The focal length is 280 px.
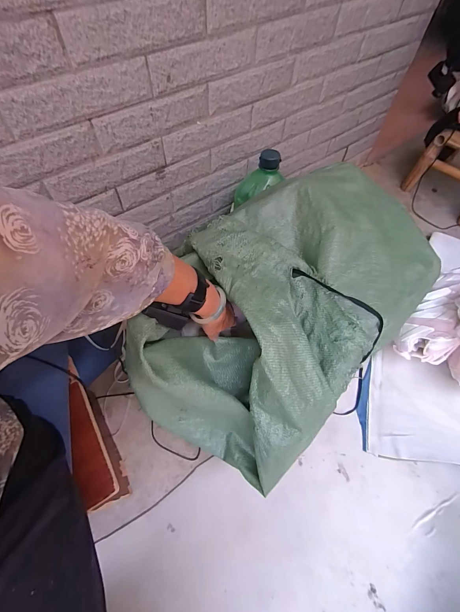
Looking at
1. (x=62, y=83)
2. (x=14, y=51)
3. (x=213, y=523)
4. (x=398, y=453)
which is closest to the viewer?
(x=14, y=51)

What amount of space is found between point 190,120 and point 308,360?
0.54 m

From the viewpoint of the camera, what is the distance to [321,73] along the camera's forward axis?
0.73 metres

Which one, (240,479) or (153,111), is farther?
(240,479)

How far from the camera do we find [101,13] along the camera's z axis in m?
0.40

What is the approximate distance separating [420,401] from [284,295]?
0.56 metres

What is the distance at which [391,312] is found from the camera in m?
0.49

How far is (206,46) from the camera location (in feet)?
1.69

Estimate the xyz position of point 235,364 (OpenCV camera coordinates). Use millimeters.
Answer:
(10, 113, 545)

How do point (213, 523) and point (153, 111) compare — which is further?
point (213, 523)

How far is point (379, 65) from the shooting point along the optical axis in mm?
861

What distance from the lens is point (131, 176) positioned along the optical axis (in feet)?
1.96

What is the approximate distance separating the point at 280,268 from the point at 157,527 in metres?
0.59

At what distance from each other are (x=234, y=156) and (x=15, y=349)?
707 mm

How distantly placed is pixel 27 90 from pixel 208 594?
3.033 feet

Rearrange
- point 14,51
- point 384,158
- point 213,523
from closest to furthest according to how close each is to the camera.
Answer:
point 14,51 < point 213,523 < point 384,158

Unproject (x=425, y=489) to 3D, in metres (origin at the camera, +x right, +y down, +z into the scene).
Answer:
(0.449, 0.425, 0.652)

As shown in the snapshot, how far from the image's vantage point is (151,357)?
39.6 centimetres

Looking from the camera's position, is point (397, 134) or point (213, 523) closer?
point (213, 523)

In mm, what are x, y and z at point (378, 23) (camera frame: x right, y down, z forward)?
(387, -737, 748)

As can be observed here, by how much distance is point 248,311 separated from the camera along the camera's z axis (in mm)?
421

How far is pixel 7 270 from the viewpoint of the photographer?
0.18 m

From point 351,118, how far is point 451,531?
1162 mm
